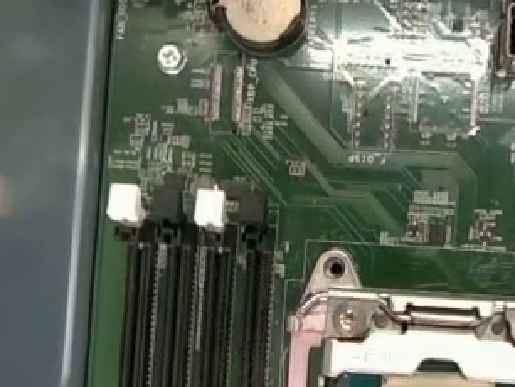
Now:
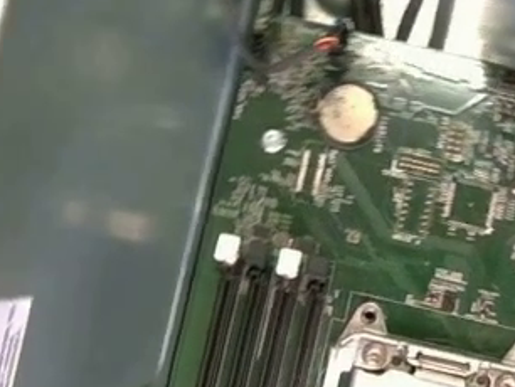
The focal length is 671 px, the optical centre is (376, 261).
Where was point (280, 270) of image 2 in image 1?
[200, 220]
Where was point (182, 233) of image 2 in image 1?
[67, 198]
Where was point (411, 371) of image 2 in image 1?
[402, 330]
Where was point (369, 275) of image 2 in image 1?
[326, 214]
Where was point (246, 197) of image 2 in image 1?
[148, 140]
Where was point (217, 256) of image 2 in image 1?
[114, 215]
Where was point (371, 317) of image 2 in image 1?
[337, 269]
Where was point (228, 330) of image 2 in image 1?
[151, 318]
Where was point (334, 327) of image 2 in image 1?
[290, 290]
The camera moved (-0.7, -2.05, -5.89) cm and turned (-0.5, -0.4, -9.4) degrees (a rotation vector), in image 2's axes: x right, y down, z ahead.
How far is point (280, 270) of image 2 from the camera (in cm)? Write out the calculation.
Match in image 1: (200, 220)
Lens distortion: small
Without the rotation = (200, 220) rotated by (0.5, 0.4, 9.4) degrees = (214, 186)
Shift in y = 186 − 270 = -84 px
Pixels from centre = 186 − 261 = -75 px
Depth = (focal length × move down − pixels from centre × move ahead) ÷ shift = (671 × (-2.05) − (-75) × (-5.89)) ÷ (-84) = (-1375.55 − 441.75) ÷ (-84) = -1817.3 ÷ (-84) = 21.6 cm
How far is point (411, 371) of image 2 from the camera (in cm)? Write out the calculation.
Match in image 1: (402, 330)
Lens distortion: small
Without the rotation = (402, 330) rotated by (0.5, 0.4, 9.4) degrees = (396, 328)
Shift in y = 328 − 371 = -43 px
Pixels from centre = 328 − 261 = 67 px
Depth = (focal length × move down − pixels from centre × move ahead) ÷ shift = (671 × (-2.05) − 67 × (-5.89)) ÷ (-43) = (-1375.55 − (-394.63)) ÷ (-43) = -980.92 ÷ (-43) = 22.8 cm
